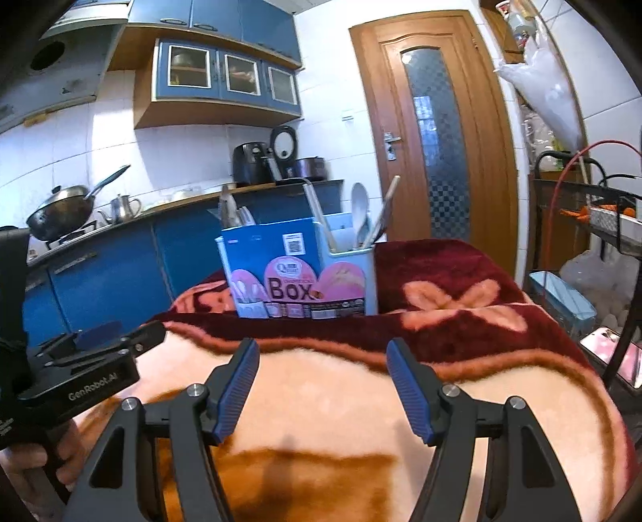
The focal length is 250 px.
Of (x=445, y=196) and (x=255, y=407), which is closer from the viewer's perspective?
(x=255, y=407)

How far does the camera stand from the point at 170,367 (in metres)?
0.220

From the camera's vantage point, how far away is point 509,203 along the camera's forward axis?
104.4 cm

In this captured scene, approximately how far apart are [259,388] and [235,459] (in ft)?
0.236

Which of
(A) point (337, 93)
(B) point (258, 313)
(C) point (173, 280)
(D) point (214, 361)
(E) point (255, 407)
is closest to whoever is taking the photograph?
(E) point (255, 407)

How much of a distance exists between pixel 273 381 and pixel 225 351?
0.078 m

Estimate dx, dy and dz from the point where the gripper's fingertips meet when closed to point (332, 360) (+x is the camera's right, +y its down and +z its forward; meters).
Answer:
(0.008, 0.035, 0.078)

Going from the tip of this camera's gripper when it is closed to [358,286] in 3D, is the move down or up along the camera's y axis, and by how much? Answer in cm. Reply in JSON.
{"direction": "up", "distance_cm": 2.9}

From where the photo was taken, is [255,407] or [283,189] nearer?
[255,407]

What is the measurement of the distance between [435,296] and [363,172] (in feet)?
4.502

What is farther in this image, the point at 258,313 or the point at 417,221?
the point at 417,221

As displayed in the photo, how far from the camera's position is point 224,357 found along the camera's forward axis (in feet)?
0.759

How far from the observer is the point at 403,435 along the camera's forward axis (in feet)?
0.404

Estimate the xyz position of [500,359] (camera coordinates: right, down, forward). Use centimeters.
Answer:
(14.8, 6.7, 15.6)

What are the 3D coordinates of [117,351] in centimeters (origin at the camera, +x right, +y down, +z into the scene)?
(-11.7, 4.2, 10.0)

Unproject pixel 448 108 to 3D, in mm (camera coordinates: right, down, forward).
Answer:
(721, -969, 1015)

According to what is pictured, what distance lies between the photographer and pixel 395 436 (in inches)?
4.89

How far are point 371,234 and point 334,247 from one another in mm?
73

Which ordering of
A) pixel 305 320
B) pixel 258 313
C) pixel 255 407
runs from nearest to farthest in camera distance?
pixel 255 407 < pixel 305 320 < pixel 258 313

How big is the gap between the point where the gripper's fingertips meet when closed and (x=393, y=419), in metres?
0.072

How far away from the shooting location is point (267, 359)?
221mm

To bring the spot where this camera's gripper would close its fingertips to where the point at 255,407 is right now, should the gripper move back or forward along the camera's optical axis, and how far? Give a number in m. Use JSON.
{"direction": "forward", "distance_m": 0.035}

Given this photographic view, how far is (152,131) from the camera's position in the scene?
2.980 feet

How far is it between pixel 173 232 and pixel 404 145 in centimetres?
128.4

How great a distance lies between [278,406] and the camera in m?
0.164

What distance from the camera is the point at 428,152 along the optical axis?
3.911ft

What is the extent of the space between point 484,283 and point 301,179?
1201 millimetres
